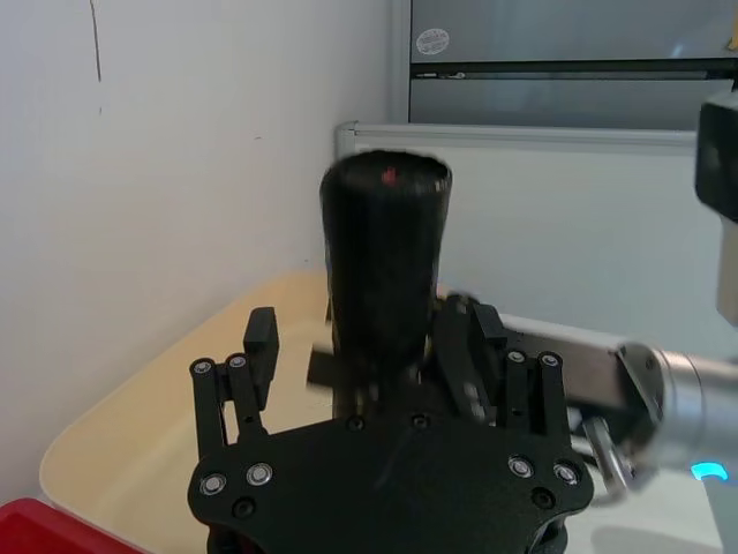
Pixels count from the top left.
pixel (678,240) observed depth	681 mm
pixel (577,307) z distance from camera	759 mm
nearer the camera, pixel (138,290) or pixel (13,227)	Pixel (13,227)
pixel (167,285) z distance from camera	468 mm
